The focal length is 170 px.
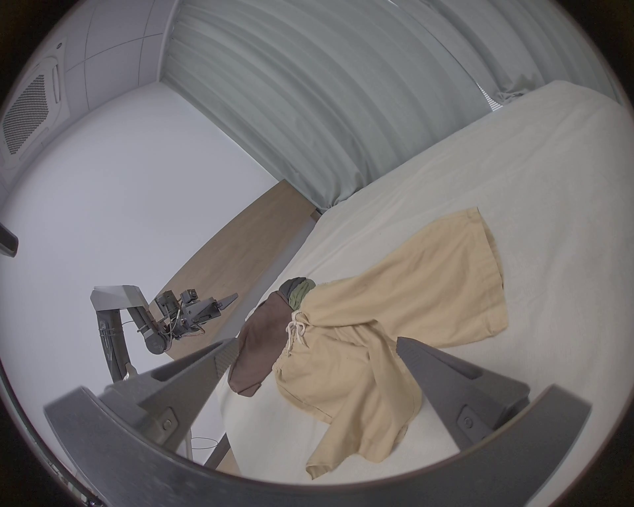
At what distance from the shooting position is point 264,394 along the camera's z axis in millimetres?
357

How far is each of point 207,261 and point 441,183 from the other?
3.860ft

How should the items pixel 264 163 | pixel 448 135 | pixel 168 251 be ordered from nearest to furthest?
pixel 448 135, pixel 168 251, pixel 264 163

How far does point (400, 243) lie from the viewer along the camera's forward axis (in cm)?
41.3

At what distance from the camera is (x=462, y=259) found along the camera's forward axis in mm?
218

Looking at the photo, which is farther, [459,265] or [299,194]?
[299,194]

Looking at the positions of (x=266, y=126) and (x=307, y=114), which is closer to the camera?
(x=307, y=114)

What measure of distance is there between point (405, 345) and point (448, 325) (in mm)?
161

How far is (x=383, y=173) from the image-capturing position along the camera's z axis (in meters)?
1.048

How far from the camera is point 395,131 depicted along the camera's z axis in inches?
32.43

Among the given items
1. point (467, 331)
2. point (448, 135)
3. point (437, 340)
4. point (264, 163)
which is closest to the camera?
point (467, 331)

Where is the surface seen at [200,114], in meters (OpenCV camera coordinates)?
(-1.121, -1.352, 1.161)

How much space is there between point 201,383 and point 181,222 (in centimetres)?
123.5

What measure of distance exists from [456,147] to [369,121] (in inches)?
21.75

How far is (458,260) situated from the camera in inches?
8.74

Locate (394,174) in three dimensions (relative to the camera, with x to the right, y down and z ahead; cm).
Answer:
(44.5, -45.8, 87.7)

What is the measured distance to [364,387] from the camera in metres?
0.195

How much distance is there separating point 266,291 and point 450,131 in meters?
1.427

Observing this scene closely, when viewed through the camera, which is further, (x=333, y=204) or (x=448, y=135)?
(x=333, y=204)

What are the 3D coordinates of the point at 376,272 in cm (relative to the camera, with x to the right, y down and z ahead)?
(11.1, 3.4, 30.3)

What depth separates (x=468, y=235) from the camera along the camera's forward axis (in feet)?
0.744

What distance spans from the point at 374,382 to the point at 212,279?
3.233 feet

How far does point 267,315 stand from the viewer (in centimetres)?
58.2
